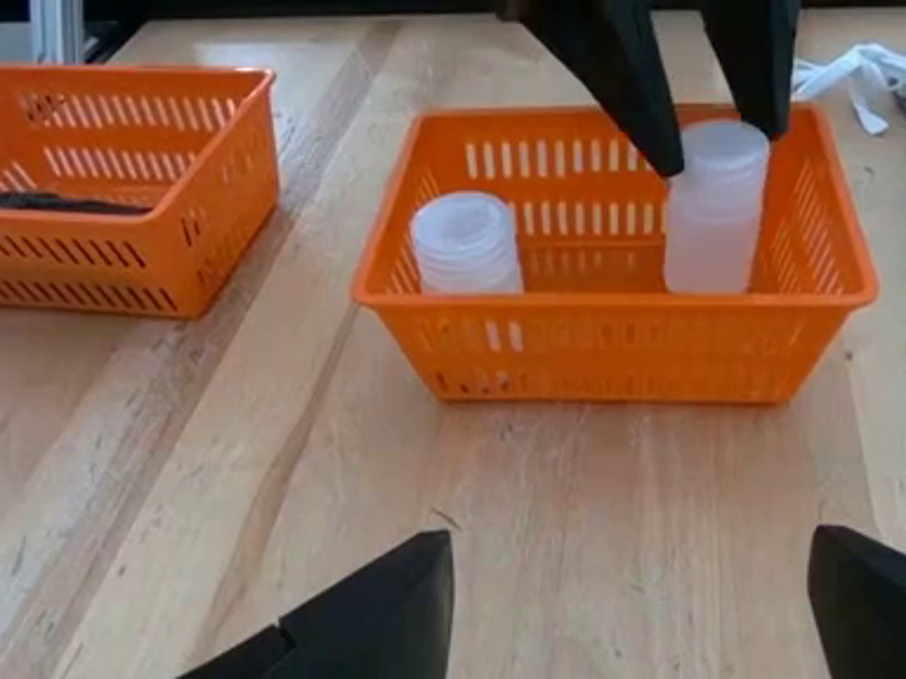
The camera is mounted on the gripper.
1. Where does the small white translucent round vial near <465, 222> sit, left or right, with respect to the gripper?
left
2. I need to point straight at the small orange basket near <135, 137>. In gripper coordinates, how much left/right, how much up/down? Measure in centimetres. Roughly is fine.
left 21 cm, then up 6 cm
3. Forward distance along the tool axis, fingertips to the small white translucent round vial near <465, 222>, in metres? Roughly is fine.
0.15 m
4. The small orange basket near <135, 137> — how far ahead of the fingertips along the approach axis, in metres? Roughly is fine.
0.28 m
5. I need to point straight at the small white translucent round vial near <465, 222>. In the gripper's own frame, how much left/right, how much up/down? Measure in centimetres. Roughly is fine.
left 4 cm, then up 3 cm
